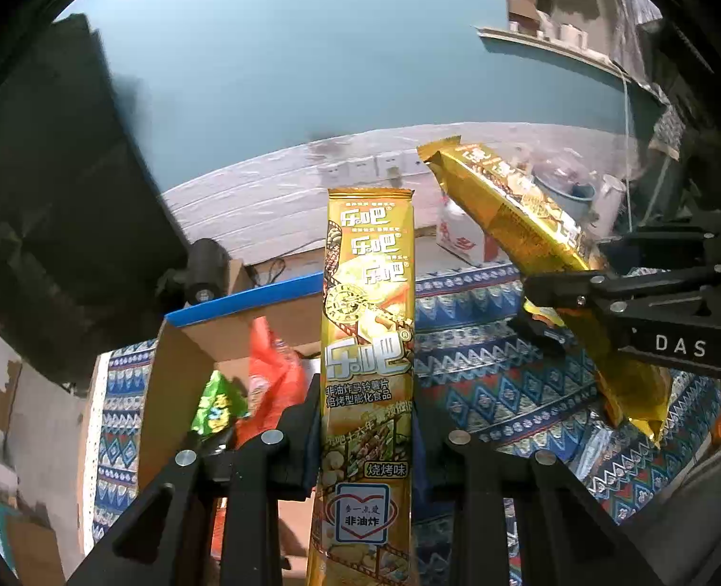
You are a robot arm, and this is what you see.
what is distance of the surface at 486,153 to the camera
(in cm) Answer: 14.2 cm.
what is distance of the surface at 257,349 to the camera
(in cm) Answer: 23.7 cm.
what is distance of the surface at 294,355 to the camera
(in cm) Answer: 24.1 cm.
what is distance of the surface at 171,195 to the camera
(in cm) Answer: 73.0 cm.
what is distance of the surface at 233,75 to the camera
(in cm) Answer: 53.0 cm.
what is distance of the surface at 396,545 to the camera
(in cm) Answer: 7.4 cm.
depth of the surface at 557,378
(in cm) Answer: 28.6 cm.
